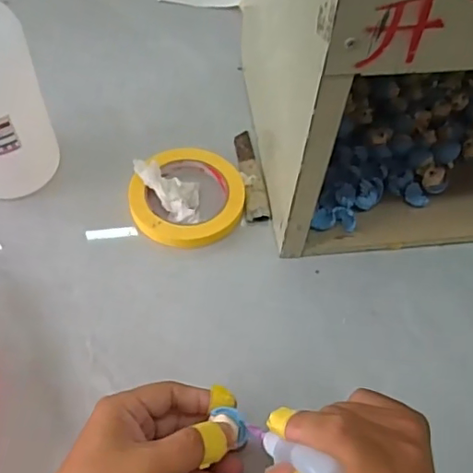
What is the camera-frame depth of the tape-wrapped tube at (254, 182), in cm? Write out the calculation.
Edge pixels: (245, 130), (259, 221)
Physical size across the view ≈ 9.3 cm
Size in the image = √((259 − 245)² + (221 − 130)²) = 92 px
Focal length ≈ 550 px
Distance = focal length × physical size / size in the image = 550 × 9.3 / 92 = 55.6 cm
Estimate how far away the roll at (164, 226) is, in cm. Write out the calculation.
Edge pixels: (127, 198), (245, 198)
Physical size across the view ≈ 11.2 cm
Size in the image = 245 − 127 = 118 px
Distance = focal length × physical size / size in the image = 550 × 11.2 / 118 = 52.2 cm
